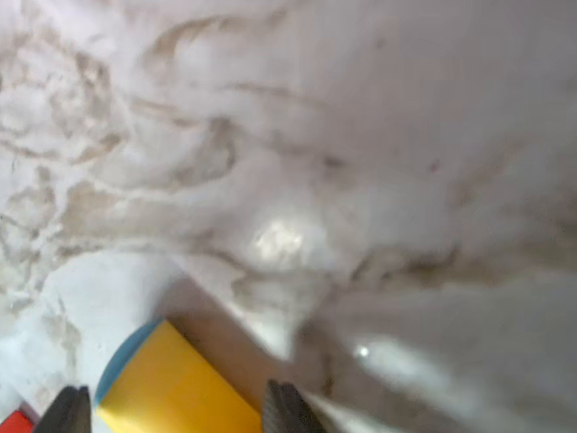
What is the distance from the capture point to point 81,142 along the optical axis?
0.337ft

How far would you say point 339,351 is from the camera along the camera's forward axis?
10.0cm

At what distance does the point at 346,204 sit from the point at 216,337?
0.158ft

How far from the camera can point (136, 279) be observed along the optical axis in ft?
0.376

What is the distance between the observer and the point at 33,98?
103 millimetres

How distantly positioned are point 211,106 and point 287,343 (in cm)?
5.1

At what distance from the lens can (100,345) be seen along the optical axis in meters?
0.132

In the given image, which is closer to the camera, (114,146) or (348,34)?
(348,34)

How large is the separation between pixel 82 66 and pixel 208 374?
0.075m

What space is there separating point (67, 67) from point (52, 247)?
55 millimetres

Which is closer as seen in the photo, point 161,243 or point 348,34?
point 348,34

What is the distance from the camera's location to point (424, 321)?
0.091m

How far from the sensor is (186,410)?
10.1cm

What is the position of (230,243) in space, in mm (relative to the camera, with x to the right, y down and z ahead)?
(-13, 5, 99)

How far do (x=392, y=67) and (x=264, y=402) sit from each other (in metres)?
0.074

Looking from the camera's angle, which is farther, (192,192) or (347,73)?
(192,192)

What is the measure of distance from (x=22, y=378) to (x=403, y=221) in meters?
0.155

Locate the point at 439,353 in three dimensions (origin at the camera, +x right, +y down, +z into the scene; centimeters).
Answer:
(2.5, 2.2, 9.2)

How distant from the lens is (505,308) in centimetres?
8.5

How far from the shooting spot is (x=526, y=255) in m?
0.080

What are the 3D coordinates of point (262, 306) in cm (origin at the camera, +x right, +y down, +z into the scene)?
(-0.7, 1.8, 10.3)
